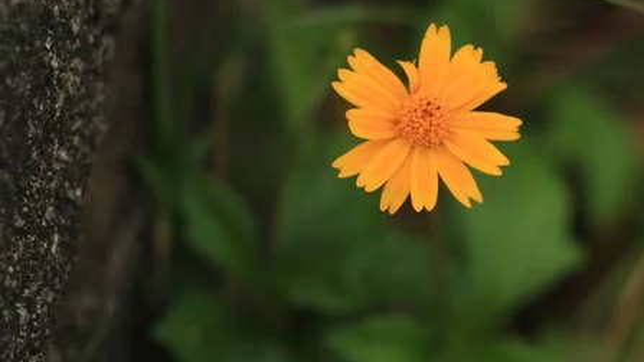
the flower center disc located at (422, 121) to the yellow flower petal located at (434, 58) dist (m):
0.009
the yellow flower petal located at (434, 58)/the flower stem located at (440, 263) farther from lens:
flower stem
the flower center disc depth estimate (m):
0.222
